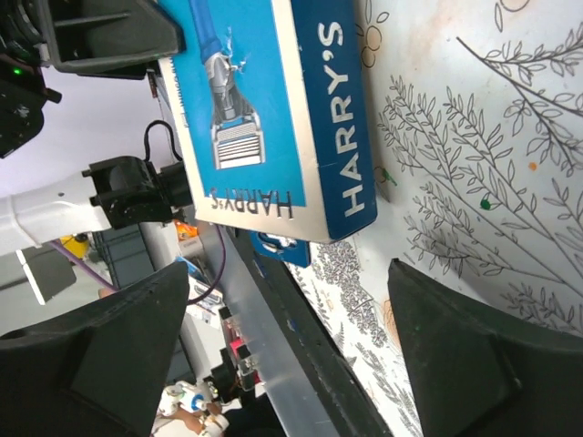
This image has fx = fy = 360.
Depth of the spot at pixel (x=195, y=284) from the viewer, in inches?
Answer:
33.8
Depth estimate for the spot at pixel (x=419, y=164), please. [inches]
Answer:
5.7
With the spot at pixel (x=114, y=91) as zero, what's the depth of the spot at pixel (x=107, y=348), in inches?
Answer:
-23.1
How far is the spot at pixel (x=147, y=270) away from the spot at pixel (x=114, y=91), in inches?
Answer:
82.8
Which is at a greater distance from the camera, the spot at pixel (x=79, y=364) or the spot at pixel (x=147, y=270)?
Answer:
spot at pixel (x=147, y=270)
